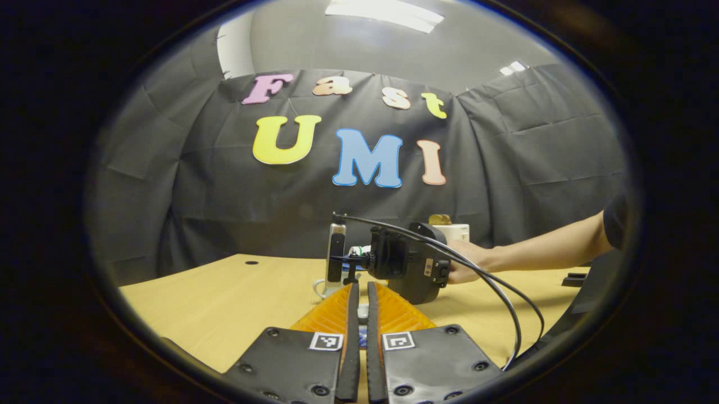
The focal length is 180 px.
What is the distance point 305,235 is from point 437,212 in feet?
2.278

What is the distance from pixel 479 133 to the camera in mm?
901

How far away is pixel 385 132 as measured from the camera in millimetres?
905

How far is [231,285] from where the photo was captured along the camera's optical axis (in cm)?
35.5

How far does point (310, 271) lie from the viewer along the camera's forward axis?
0.590m

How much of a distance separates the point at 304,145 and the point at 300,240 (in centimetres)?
51.4

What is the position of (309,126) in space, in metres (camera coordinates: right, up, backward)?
(-0.276, 0.461, -0.820)

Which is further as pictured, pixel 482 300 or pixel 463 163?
pixel 463 163

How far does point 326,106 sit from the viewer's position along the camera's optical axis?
86.3 cm

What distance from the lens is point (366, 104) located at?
2.990 ft

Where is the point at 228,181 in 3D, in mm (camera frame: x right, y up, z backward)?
(-671, 138, -713)

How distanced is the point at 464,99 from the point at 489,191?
85.3cm

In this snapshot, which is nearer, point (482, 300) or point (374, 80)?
point (482, 300)

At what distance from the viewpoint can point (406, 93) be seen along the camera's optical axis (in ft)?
3.241

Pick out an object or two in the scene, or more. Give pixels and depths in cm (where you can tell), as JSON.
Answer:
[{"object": "white roll", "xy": [453, 231], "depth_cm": 64.5}, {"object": "table", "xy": [224, 302]}]

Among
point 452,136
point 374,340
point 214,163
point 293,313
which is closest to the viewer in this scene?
point 374,340

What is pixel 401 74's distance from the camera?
1085 mm

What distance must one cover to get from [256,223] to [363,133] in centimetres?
73.3
